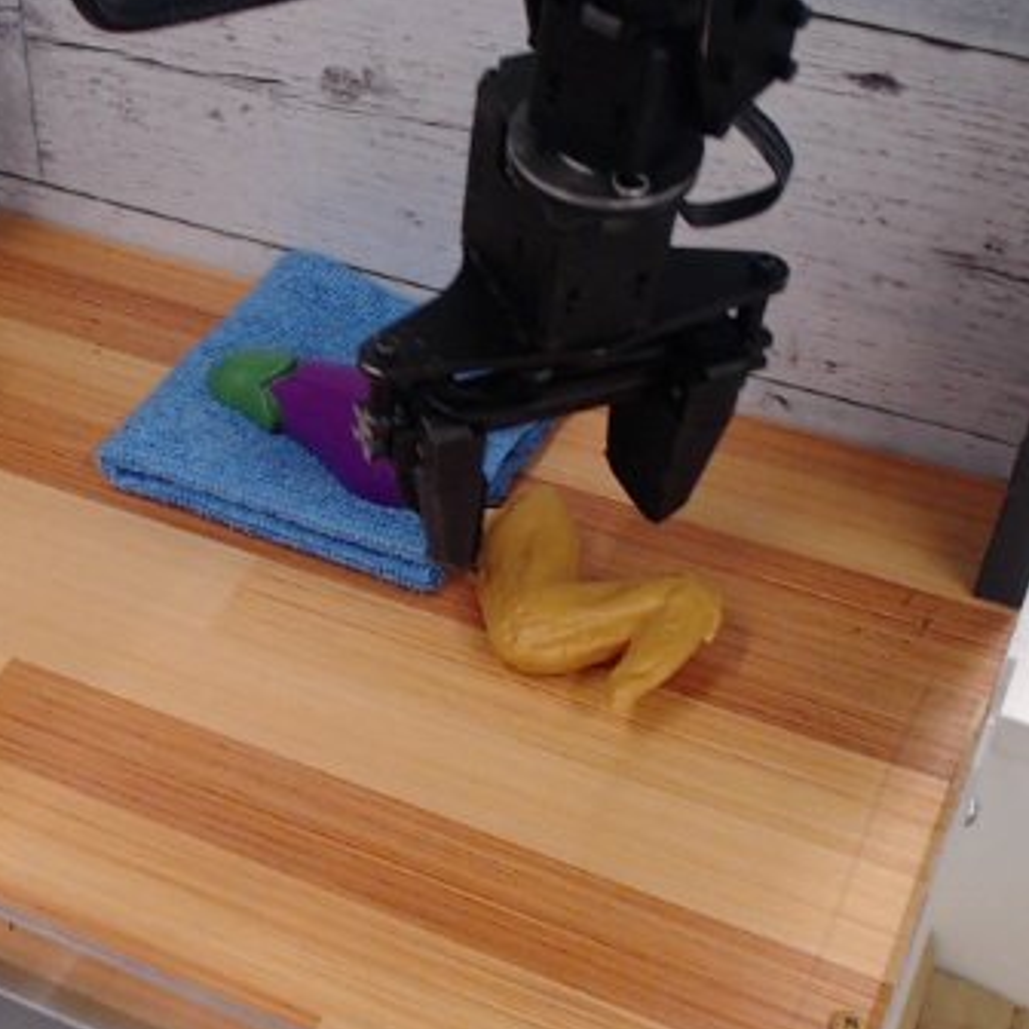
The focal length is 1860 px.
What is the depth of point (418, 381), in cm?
41.6
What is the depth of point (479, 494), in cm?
42.9
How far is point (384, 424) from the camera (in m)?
0.417
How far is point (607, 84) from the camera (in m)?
0.360
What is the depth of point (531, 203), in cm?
39.2
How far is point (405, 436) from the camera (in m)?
0.421
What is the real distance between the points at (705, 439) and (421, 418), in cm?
7.5
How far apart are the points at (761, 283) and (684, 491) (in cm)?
5.7
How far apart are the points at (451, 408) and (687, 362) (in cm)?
6.0
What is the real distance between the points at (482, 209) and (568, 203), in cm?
4.8
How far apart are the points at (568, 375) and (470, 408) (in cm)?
2.6
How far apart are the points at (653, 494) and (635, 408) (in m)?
0.022
